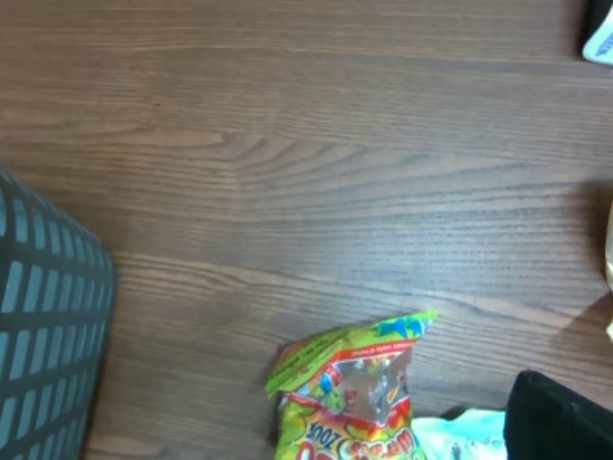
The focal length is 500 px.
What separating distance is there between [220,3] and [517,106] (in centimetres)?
29.7

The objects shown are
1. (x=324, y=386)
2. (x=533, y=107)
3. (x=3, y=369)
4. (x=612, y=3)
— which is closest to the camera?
(x=3, y=369)

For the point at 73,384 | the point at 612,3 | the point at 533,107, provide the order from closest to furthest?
the point at 73,384
the point at 612,3
the point at 533,107

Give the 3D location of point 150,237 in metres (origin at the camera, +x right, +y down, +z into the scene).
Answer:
(-0.146, 0.007, 0.456)

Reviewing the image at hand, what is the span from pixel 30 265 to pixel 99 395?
22.7cm

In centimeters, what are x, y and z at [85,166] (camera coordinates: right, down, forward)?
(-21.7, -6.2, 46.8)

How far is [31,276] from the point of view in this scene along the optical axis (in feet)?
0.83

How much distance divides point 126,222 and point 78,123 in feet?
0.38

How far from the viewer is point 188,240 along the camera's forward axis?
1.493 ft

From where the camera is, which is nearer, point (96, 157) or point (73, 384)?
point (73, 384)

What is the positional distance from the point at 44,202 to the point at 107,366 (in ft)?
0.66

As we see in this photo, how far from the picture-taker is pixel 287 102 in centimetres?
47.7

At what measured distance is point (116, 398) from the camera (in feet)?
1.42

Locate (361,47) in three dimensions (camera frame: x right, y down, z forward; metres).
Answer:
(0.050, -0.173, 0.485)

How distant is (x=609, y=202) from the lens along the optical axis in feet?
1.50

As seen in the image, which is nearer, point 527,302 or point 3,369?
point 3,369

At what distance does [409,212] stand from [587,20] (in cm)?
23.8

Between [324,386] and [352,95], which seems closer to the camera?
[324,386]

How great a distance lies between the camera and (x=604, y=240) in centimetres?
45.2

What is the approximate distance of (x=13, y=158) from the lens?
0.47 m

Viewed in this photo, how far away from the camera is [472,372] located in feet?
1.43

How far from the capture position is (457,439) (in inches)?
15.78

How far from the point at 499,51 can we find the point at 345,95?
0.14 m
